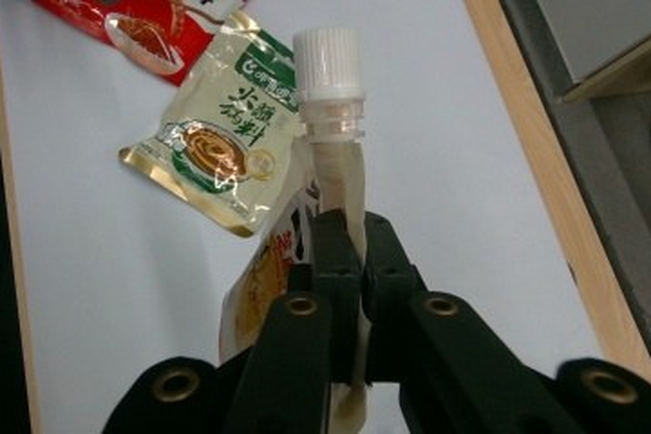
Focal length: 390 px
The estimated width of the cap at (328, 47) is 1.7 centimeters.
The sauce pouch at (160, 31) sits 34.0 centimeters from the camera.
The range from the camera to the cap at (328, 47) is 10.2 centimeters.
